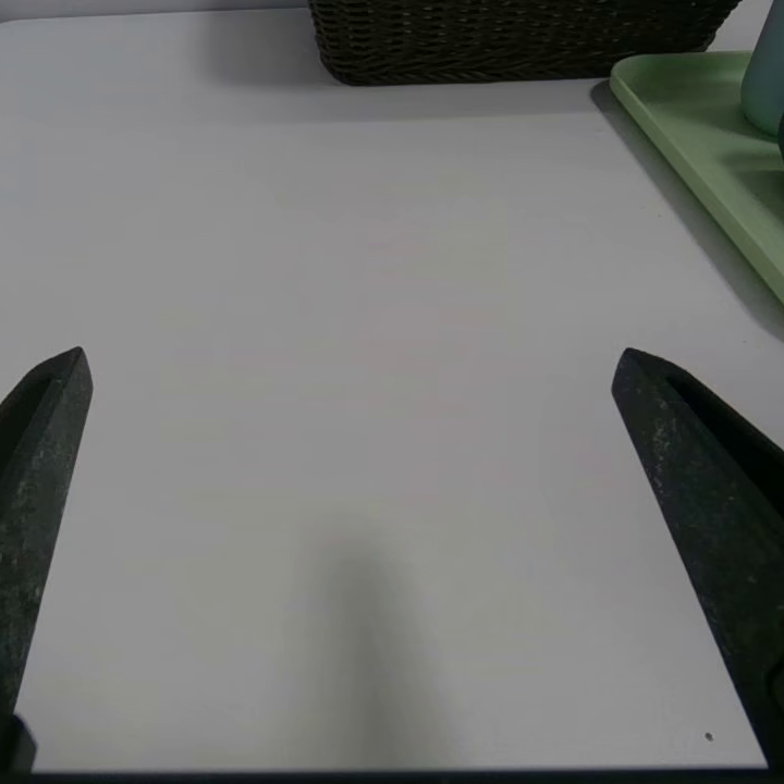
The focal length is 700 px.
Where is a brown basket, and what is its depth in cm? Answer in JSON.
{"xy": [392, 41], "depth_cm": 40.6}
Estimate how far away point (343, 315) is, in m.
0.280
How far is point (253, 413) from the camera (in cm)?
24.5
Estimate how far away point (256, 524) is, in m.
0.213
